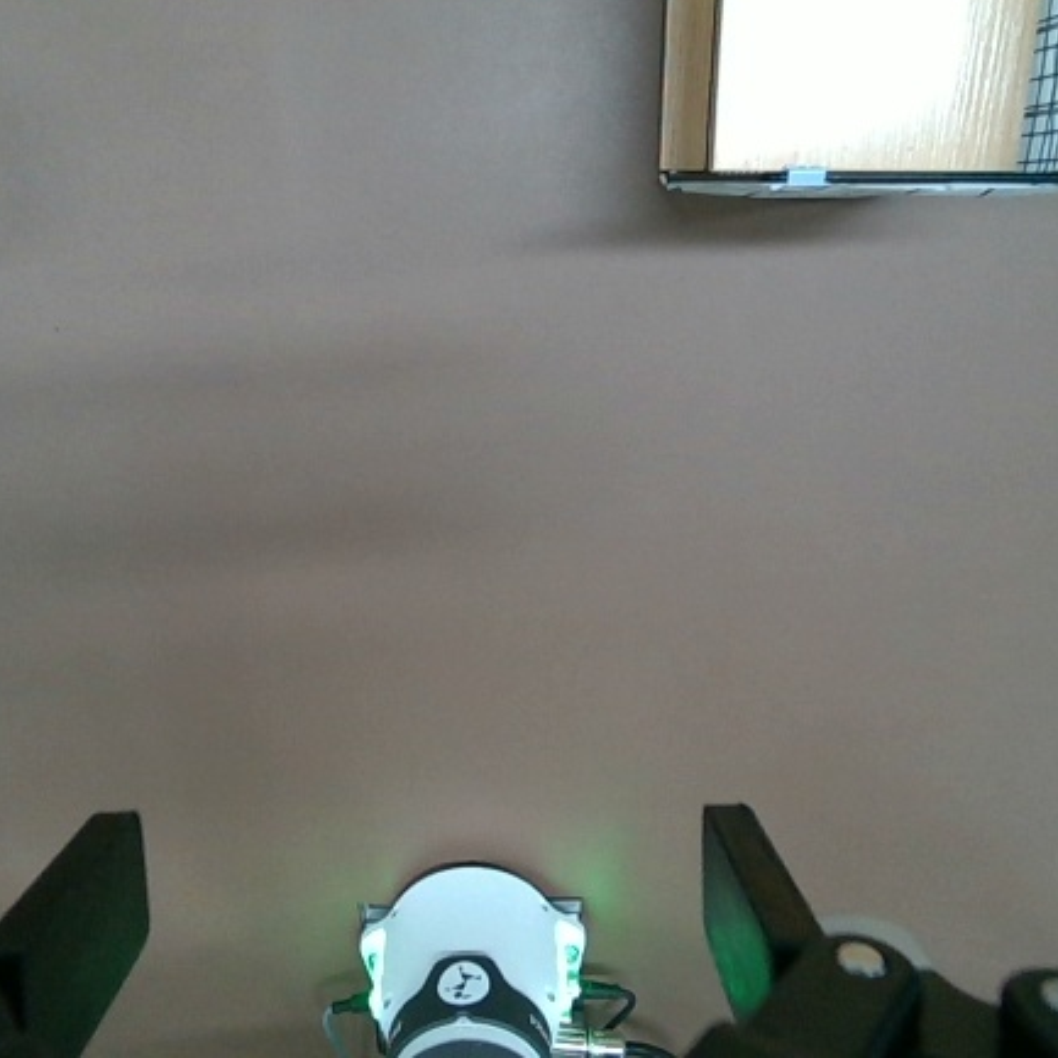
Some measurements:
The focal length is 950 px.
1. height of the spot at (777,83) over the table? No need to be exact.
147 mm.
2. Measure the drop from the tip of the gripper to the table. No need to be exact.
517 mm.
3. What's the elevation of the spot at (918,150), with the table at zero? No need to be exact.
149 mm.
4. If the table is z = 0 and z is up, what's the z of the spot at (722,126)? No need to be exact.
147 mm.
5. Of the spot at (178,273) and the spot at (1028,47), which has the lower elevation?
The spot at (178,273).
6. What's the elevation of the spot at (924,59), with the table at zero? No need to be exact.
148 mm.
